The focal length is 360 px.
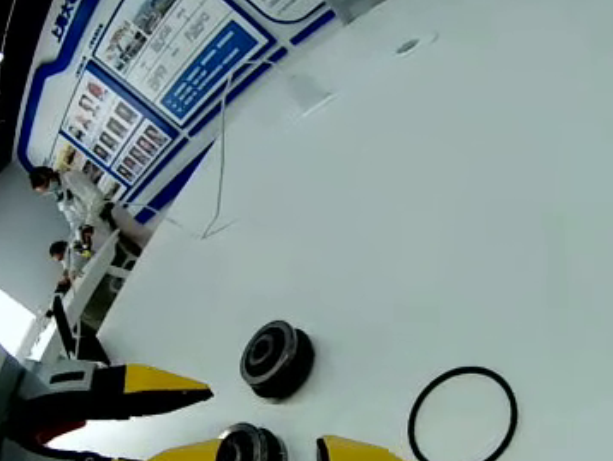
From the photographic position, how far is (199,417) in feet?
0.723

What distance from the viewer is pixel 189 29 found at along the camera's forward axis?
6.897 ft

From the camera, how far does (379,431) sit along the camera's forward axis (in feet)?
0.435

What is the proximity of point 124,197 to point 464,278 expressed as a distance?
3997 mm

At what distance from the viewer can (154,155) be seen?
306.3cm

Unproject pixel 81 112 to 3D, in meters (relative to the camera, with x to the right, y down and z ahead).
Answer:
(-2.032, -1.160, 2.757)

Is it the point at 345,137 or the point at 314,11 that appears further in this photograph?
the point at 314,11

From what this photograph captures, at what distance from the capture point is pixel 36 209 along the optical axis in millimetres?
3509

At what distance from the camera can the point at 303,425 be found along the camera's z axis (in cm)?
16.0

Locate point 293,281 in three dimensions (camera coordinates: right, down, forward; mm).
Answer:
(-9, 37, 256)

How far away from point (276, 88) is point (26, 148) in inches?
155.24

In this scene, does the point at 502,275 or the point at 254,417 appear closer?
the point at 502,275

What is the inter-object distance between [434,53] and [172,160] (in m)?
3.081

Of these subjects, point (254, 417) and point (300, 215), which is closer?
point (254, 417)

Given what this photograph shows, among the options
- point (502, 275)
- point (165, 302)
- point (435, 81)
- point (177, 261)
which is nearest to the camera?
point (502, 275)

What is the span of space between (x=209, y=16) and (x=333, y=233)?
2341 mm

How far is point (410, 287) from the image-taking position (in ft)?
0.583

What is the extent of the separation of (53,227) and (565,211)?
468.5cm

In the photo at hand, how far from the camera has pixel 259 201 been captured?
42.1cm

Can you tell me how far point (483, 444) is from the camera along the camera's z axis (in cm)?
9.9

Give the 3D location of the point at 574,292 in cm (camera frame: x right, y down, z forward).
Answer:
(10.5, 2.0, 11.1)

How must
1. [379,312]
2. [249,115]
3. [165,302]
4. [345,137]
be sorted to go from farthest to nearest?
[249,115] > [165,302] > [345,137] > [379,312]

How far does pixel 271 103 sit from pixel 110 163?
3074 millimetres
